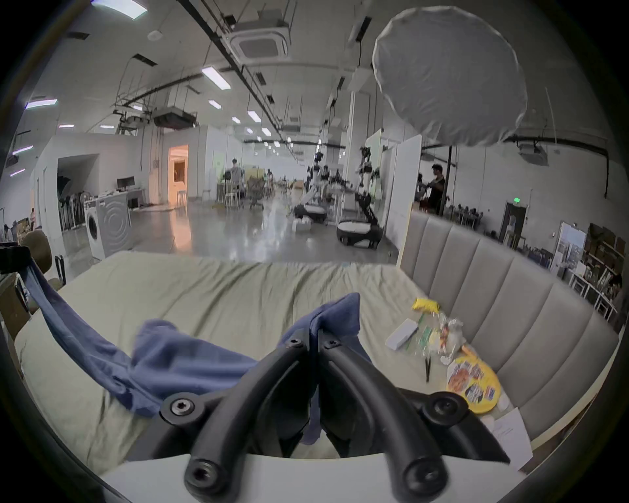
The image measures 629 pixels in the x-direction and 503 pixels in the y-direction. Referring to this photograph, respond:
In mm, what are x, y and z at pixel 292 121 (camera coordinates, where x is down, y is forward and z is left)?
(-5255, 6329, 890)

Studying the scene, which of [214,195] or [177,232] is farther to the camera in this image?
[214,195]

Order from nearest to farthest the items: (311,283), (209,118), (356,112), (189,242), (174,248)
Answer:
(311,283) < (174,248) < (189,242) < (356,112) < (209,118)

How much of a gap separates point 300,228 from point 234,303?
9.258ft

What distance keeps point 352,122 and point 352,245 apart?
4459mm

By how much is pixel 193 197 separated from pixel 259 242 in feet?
17.053

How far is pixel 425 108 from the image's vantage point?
26.95 inches

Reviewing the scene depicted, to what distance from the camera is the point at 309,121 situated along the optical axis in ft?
20.426

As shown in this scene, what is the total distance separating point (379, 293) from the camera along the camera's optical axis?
0.781 m

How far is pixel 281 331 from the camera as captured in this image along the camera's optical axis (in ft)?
1.767

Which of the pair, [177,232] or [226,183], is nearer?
[177,232]

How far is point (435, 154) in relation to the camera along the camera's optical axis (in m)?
7.003

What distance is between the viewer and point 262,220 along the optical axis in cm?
403.6

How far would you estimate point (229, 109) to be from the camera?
17.523ft

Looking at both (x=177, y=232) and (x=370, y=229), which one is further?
(x=177, y=232)

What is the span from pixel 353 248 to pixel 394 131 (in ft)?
18.390

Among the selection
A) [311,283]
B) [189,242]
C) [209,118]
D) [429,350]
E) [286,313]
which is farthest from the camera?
[209,118]

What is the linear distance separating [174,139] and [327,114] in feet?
19.904

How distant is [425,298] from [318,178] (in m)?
3.472

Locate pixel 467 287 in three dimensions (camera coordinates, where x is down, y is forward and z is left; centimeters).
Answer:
(12.7, 51.2, -55.0)

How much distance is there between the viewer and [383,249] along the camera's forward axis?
284.5 cm

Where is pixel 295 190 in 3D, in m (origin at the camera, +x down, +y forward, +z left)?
(-2.143, 6.223, 0.650)

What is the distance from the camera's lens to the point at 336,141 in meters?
6.249
